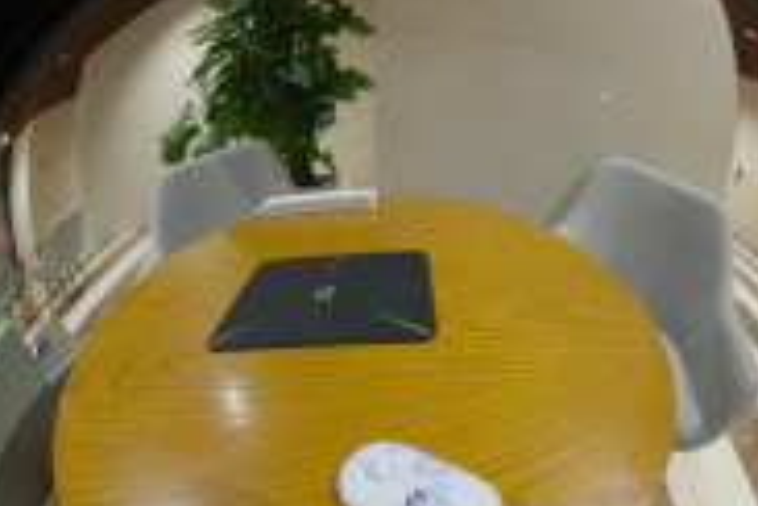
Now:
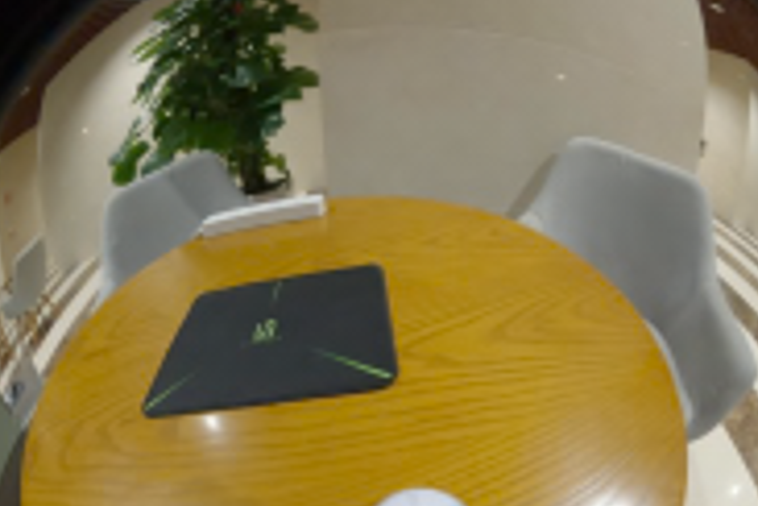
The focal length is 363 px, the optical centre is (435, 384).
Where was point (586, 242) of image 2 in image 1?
[613, 257]
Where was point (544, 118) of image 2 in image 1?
[581, 137]
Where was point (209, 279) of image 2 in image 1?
[270, 251]
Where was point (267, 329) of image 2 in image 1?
[326, 292]
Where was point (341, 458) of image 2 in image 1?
[386, 387]
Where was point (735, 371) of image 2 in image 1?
[740, 383]
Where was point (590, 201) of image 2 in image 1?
[619, 218]
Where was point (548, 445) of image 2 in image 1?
[556, 395]
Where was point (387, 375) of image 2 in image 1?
[428, 332]
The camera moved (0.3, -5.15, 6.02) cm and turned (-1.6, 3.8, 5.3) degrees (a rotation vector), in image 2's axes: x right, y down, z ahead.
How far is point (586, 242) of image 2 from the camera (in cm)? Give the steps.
Same point in image 1: (613, 257)
Lens distortion: too large to triangulate
Depth by eye ≈ 95.8 cm
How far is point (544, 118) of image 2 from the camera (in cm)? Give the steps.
Same point in image 1: (581, 137)
Lens distortion: too large to triangulate
Depth by eye ≈ 86.2 cm
